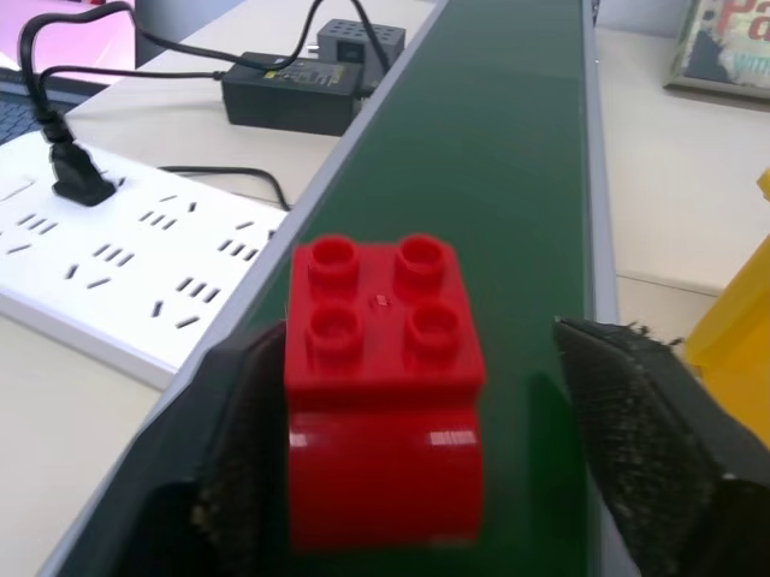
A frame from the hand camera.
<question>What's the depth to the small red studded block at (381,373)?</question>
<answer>Maybe 7.7 centimetres.</answer>
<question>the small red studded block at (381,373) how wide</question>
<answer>Roughly 3.1 centimetres.</answer>
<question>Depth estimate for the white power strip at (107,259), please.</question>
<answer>Depth: 18.6 centimetres.</answer>
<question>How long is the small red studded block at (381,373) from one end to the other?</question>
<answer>It's about 5.5 centimetres long.</answer>
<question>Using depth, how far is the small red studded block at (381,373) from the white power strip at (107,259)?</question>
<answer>I'd say 15.6 centimetres.</answer>
